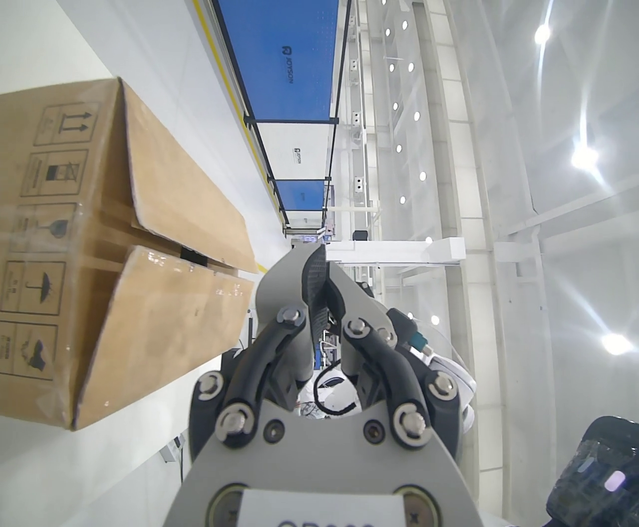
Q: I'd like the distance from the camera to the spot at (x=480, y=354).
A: 194.2 in
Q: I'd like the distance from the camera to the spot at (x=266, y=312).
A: 3.9 in
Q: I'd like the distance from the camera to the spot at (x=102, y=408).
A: 5.8 in
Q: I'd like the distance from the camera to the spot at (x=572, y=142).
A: 138.7 in
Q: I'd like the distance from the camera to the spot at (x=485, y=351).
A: 194.7 in
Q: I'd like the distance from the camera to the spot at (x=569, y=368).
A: 143.6 in
